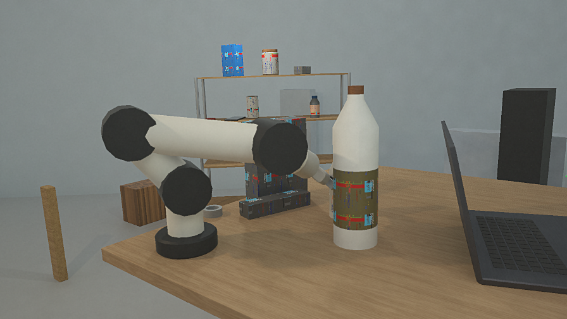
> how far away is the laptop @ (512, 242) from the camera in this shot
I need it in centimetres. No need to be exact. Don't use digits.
Seventy-eight centimetres
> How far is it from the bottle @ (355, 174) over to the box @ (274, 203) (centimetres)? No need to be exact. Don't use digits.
Thirty-one centimetres
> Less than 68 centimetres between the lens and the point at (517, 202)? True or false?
False
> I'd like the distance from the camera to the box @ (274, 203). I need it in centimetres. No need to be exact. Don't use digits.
One hundred three centimetres
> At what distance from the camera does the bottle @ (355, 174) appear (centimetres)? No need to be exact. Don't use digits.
Seventy-eight centimetres
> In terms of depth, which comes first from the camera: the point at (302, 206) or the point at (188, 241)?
The point at (188, 241)
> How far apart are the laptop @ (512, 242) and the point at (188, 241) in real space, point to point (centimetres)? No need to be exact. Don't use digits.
Sixty-one centimetres
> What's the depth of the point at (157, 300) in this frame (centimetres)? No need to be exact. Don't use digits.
Two hundred twenty-one centimetres
